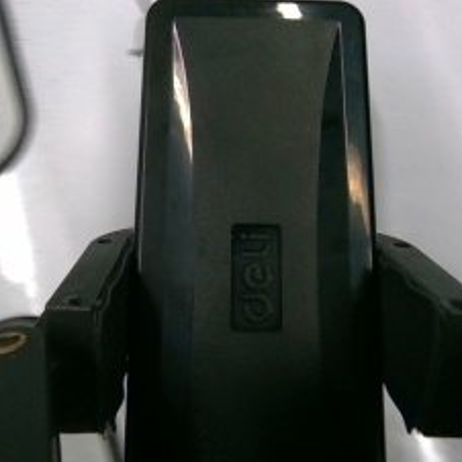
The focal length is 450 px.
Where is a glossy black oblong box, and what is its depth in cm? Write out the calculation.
Position in the image: (254, 399)
Opposite edges: (137, 236), (373, 236)
Size in pixels = 373 − 137 = 236 px
Actual size ≈ 4.3 cm
Distance = focal length × actual size ÷ size in pixels = 450 × 4.3 ÷ 236 = 8.2 cm
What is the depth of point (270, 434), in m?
0.074
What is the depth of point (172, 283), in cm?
7.9
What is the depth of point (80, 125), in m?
0.124
